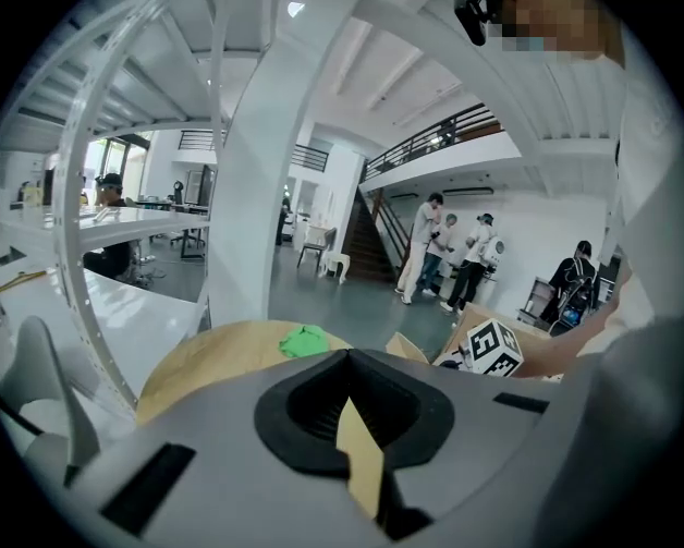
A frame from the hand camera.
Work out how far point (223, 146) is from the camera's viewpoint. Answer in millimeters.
402 millimeters.

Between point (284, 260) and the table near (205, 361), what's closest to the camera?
Should be the table near (205, 361).

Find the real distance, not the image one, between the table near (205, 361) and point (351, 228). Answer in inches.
Close to 96.4 inches.

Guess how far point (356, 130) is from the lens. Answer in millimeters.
It's 4113 millimeters away.

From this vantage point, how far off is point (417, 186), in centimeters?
That's 360.5 centimeters.

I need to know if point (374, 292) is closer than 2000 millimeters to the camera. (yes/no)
No

